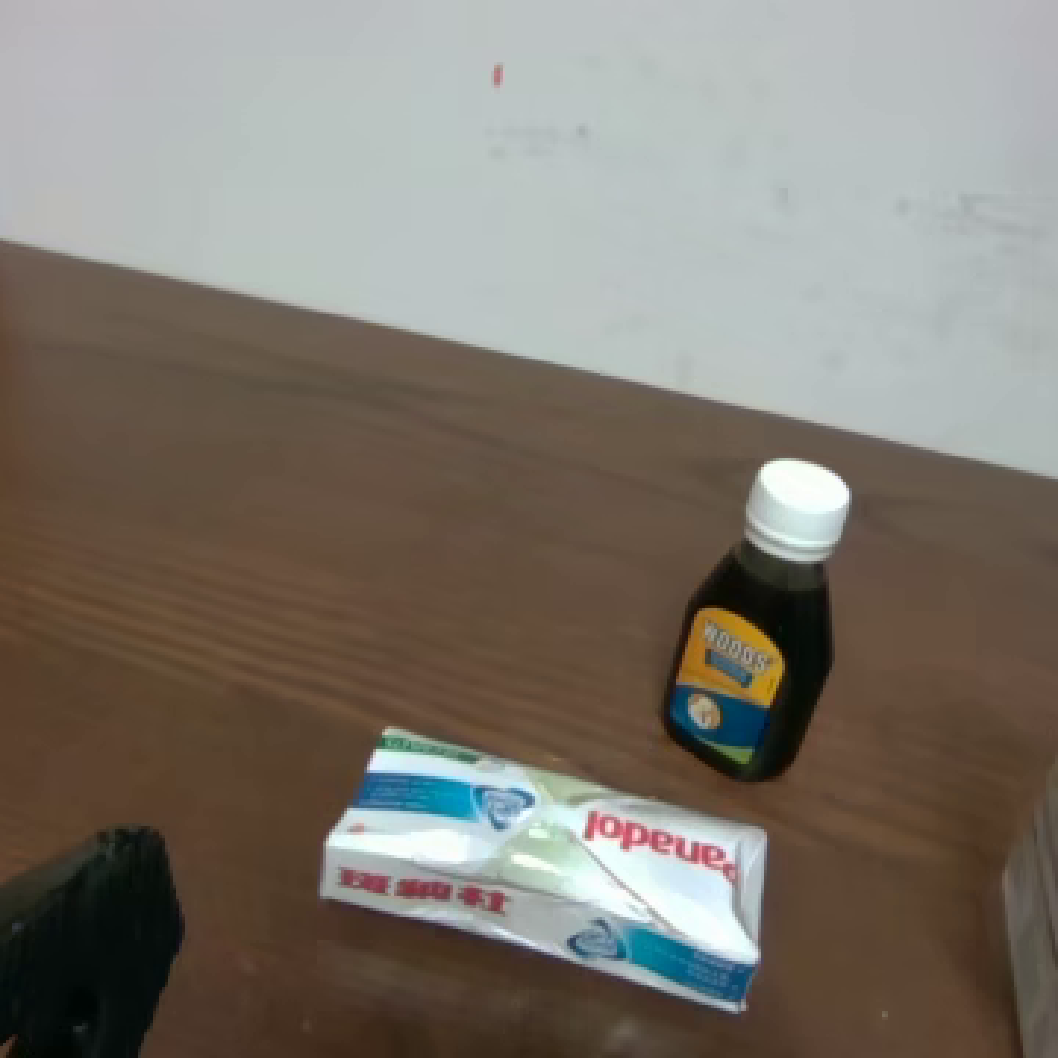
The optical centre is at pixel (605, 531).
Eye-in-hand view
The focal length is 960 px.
> Compute the position of the small dark bottle relative to the camera in cm. Axis convention: x right, y down, z forward.
(4.8, 4.2, 31.4)
